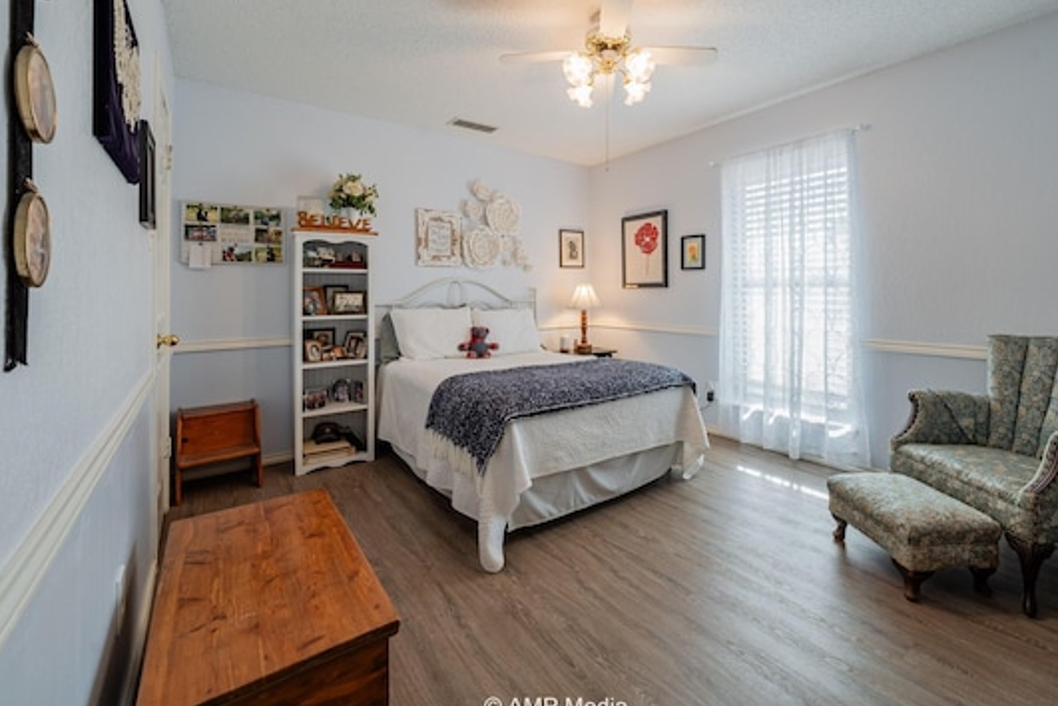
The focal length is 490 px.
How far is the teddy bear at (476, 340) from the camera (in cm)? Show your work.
Opposite edges: (458, 345), (499, 345)
True size: about 33.1 cm
Apparent size = 499 - 458 = 41 px
Depth = focal length * true size / apparent size = 490 * 33.1 / 41 = 395.6 cm
